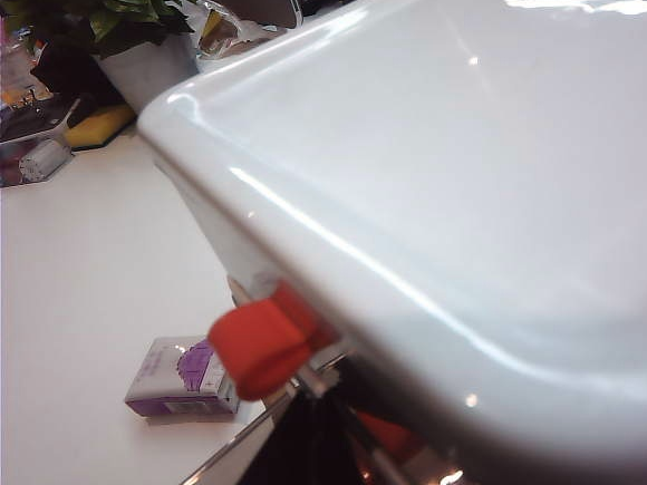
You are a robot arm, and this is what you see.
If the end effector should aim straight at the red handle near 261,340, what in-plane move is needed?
0.8cm left; 1.9cm up
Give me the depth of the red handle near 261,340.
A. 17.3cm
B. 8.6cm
B
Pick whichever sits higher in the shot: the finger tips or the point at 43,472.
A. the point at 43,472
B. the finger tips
B
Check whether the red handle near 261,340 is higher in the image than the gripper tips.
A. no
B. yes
B
